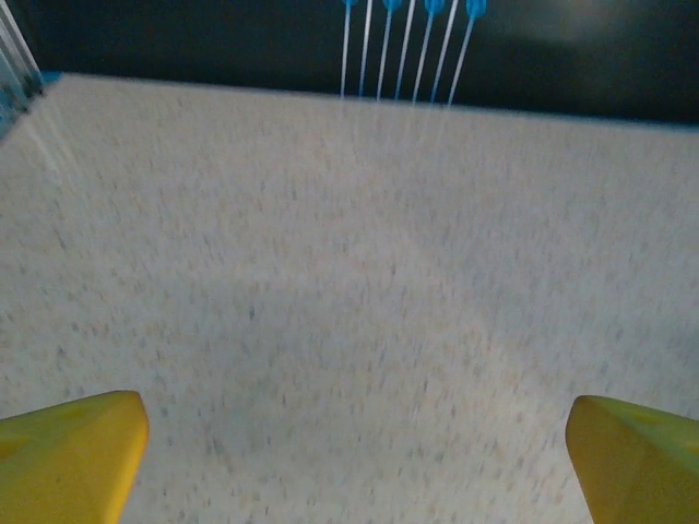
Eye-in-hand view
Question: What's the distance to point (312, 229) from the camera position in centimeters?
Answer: The camera is 29.9 centimeters from point (312, 229).

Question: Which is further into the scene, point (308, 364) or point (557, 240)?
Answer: Point (557, 240) is more distant.

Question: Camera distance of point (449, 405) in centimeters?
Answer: Maybe 22.8 centimeters.

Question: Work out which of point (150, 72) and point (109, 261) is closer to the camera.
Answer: The closer one is point (109, 261).

